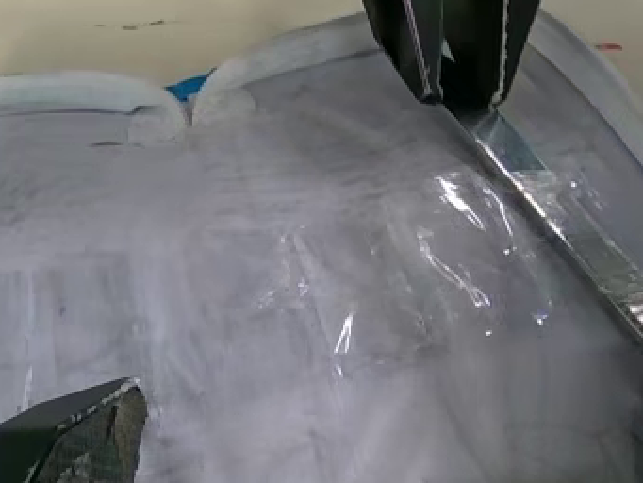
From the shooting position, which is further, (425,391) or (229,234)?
(229,234)

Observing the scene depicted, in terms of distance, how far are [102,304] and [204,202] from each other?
0.100ft

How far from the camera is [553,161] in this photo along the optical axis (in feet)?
0.493

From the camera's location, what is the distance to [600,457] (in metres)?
0.099

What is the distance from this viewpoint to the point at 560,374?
0.360 ft

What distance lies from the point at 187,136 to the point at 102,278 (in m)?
0.046

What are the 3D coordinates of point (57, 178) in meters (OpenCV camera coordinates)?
(-0.053, -0.012, 0.151)

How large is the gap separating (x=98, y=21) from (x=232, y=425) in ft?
0.522

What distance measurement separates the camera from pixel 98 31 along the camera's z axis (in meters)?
0.219

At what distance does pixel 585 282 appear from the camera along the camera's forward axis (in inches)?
4.88

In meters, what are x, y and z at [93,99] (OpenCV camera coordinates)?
(-0.051, -0.032, 0.172)

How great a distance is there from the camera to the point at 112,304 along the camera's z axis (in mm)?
122

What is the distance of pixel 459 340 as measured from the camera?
0.114 m

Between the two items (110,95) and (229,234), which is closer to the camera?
(229,234)

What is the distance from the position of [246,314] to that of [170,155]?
0.170 feet

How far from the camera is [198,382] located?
10.9 centimetres

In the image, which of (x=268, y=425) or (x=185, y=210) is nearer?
(x=268, y=425)

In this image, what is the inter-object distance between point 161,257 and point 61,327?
0.021 meters

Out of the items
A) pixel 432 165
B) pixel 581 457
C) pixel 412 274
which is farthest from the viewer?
pixel 432 165

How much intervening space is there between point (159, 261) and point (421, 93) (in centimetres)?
5.5

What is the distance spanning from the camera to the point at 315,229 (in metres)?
0.135

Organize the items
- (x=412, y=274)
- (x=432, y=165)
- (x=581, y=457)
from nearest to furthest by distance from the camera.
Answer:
(x=581, y=457)
(x=412, y=274)
(x=432, y=165)

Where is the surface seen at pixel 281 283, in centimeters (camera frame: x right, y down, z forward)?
(-0.6, 0.7, 12.4)
